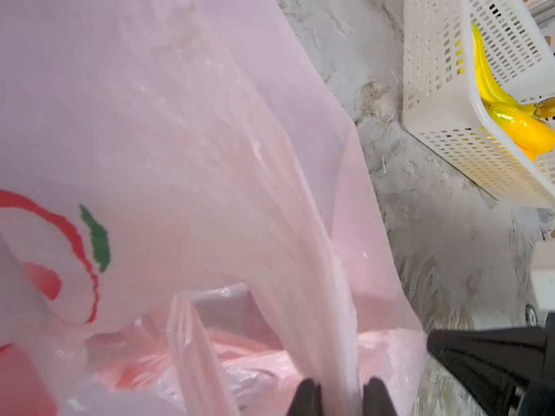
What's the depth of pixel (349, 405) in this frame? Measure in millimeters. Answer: 87 millimeters
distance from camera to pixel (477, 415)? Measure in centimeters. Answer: 41.7 centimeters
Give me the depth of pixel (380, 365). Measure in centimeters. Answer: 25.2 centimeters
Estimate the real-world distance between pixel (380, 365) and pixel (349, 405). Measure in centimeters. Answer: 18.1 centimeters
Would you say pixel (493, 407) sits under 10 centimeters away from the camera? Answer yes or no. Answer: No
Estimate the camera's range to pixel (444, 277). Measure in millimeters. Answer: 423 millimeters
